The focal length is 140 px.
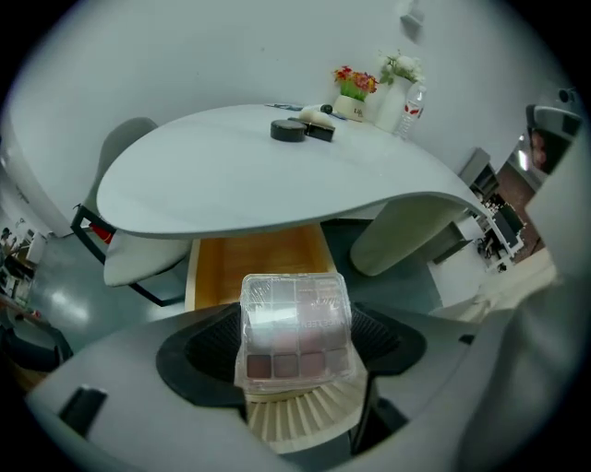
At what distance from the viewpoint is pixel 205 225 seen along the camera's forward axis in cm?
7.5

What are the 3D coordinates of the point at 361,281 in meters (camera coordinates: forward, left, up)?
(0.877, -0.463, -0.323)

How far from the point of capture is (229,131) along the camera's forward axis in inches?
7.07

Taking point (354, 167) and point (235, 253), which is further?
point (235, 253)

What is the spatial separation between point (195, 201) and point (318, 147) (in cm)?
16.1

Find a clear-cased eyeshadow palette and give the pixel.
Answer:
[295,324]

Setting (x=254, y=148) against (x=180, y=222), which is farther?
(x=254, y=148)

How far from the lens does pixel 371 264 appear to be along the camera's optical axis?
755 millimetres

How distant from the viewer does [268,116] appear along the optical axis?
26.1 cm

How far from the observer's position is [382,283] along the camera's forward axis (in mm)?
882

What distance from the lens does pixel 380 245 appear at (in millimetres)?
653

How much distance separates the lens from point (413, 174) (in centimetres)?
18.4

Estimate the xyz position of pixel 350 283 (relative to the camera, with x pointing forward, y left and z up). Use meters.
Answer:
(0.865, -0.375, -0.326)

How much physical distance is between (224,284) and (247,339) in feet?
0.748

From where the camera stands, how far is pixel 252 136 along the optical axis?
16.7cm

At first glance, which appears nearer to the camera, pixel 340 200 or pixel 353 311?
pixel 353 311

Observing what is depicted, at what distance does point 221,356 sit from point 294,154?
18.4 centimetres

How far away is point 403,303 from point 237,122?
1.307 m
